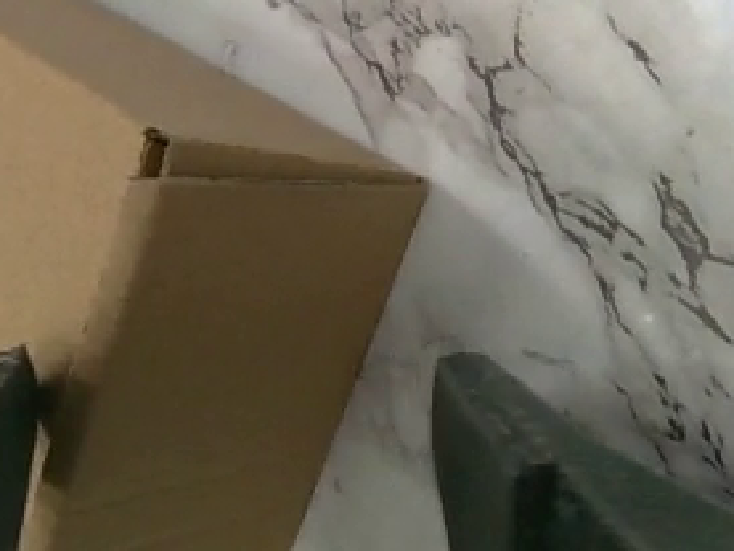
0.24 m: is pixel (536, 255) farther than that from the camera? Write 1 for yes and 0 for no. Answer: 0
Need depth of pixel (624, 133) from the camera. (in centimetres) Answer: 15 cm.
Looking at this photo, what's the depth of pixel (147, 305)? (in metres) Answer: 0.14 m.
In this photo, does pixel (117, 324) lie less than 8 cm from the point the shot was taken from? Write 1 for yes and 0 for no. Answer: 0
